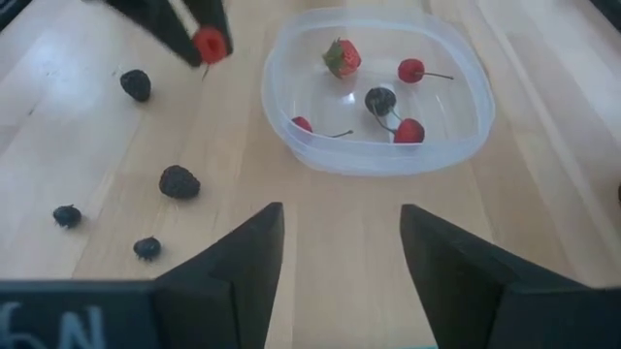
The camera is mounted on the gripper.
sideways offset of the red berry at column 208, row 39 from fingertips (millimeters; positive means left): 79
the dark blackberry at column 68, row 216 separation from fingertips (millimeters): 194
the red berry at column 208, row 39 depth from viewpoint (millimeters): 208
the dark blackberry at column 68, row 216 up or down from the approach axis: down
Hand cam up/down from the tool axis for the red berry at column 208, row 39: up
